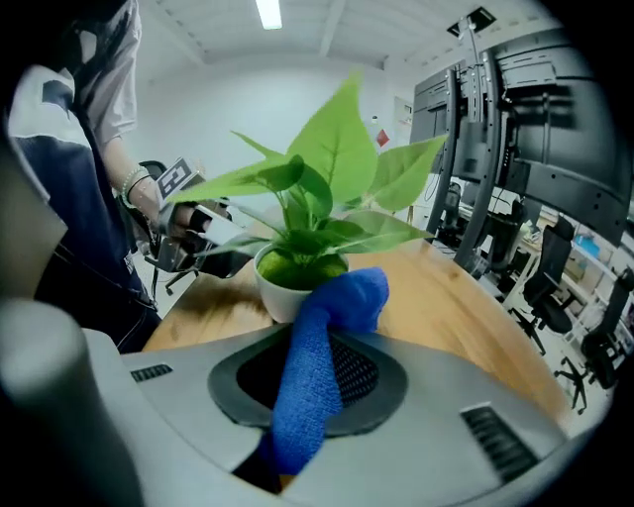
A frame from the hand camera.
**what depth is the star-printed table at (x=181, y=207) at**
not in view

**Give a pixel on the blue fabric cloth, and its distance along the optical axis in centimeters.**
(x=332, y=308), 10.4 centimetres

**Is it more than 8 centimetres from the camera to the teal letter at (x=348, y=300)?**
not visible

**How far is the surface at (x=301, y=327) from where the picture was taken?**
around 9.2 centimetres

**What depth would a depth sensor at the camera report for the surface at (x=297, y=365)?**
around 6.9 centimetres

